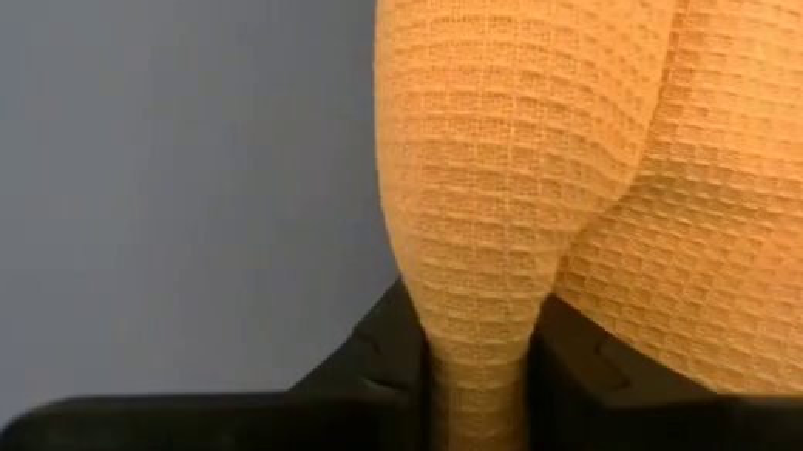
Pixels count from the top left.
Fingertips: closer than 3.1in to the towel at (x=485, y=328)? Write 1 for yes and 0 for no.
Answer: 1
